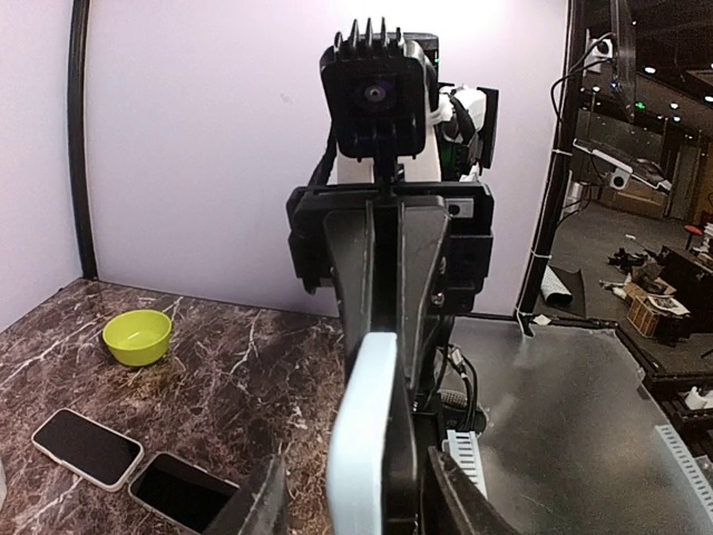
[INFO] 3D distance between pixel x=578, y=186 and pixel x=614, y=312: 256 cm
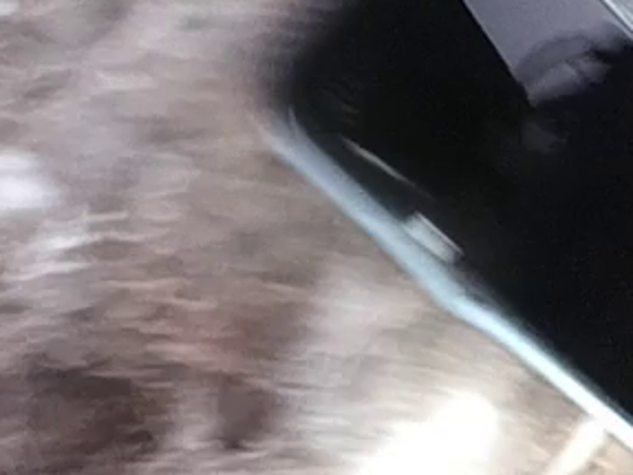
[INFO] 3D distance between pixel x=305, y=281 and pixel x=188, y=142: 4 cm
